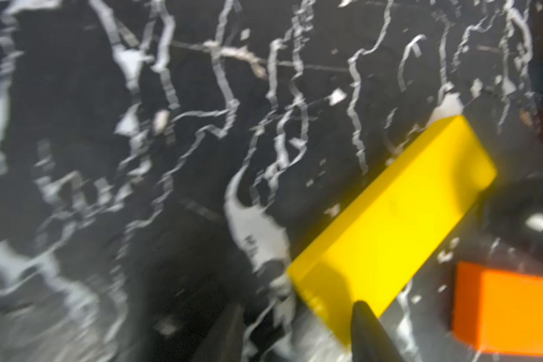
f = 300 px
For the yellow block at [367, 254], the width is 3.1 centimeters.
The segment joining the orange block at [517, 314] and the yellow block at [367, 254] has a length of 7.5 centimeters.
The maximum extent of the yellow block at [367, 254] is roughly 8.6 centimeters.
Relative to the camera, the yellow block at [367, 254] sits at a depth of 9.7 centimeters.
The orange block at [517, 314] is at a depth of 11.9 centimeters.
